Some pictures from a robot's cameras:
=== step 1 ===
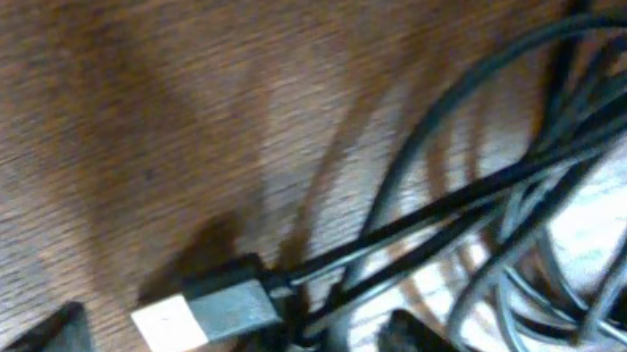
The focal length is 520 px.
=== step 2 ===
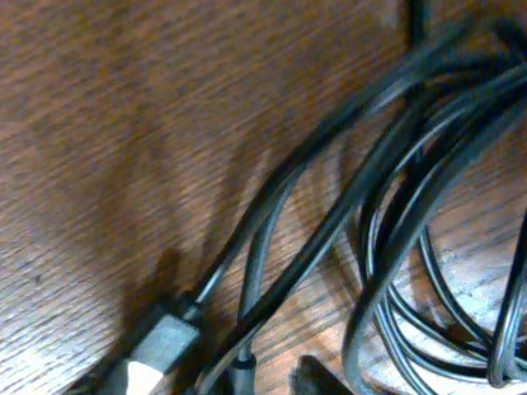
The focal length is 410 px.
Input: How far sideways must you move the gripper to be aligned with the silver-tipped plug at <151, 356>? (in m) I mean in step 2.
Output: left: 0.015 meters
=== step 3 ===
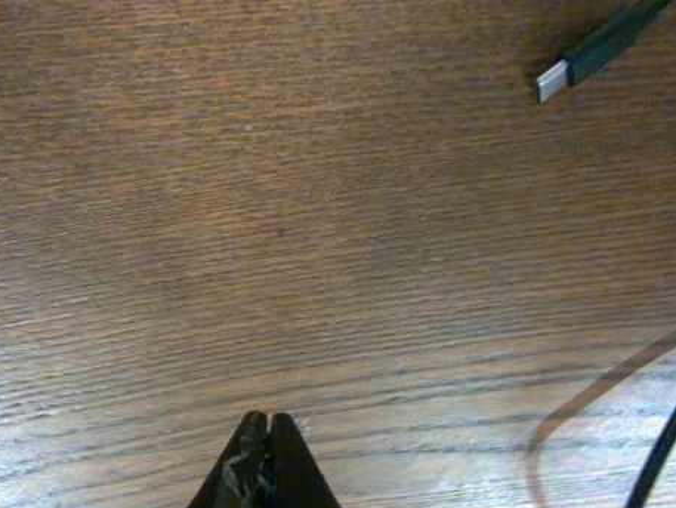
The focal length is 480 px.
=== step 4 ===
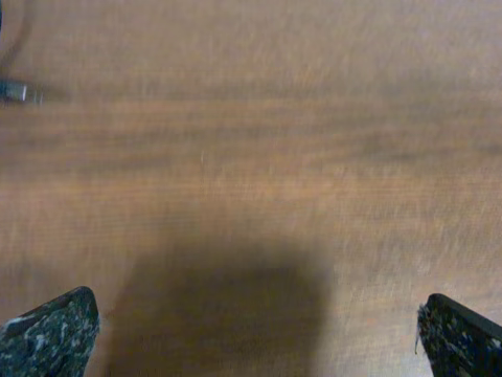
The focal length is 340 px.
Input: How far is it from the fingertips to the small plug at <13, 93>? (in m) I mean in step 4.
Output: 0.128 meters
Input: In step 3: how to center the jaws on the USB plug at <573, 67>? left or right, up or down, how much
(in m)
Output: right: 0.069 meters, then up: 0.065 meters
